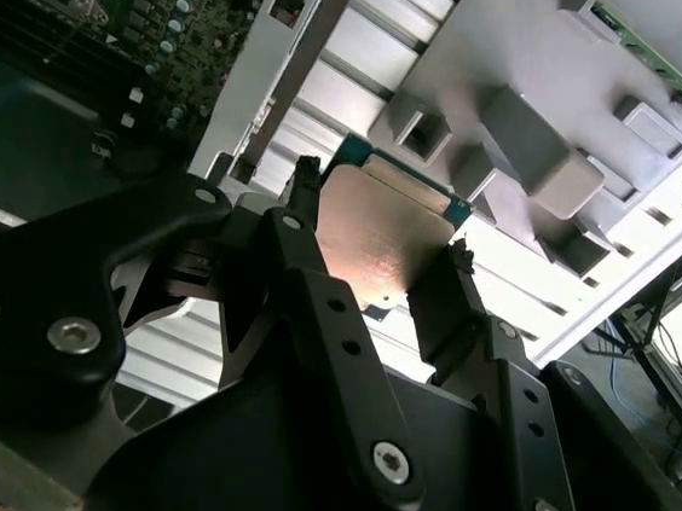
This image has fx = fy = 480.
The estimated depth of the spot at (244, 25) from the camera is 12.3 inches.
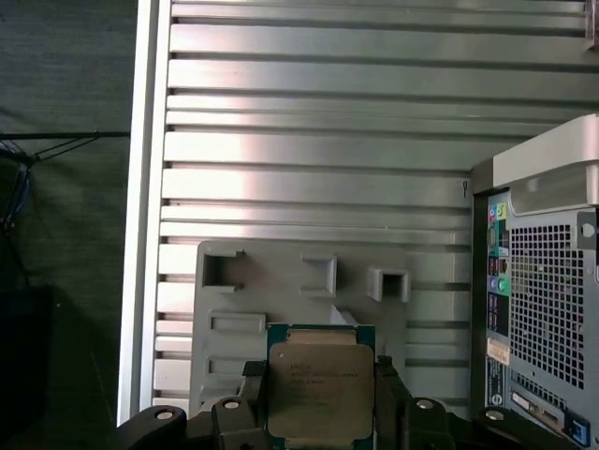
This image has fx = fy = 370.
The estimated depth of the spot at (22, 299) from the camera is 43.2 inches.
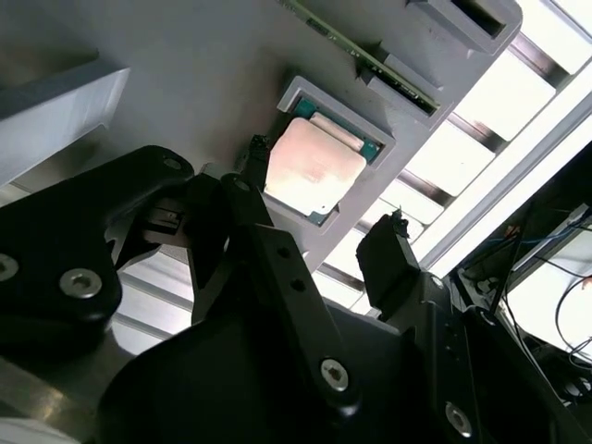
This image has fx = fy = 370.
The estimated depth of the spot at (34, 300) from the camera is 2.2 inches.
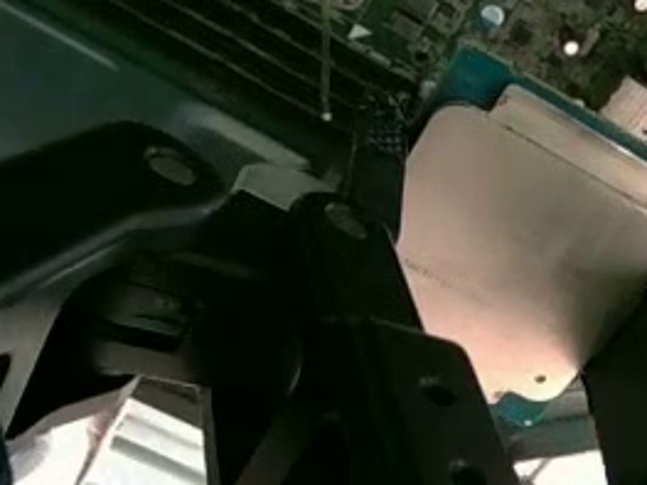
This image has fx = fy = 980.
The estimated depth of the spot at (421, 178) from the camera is 5.5 inches.
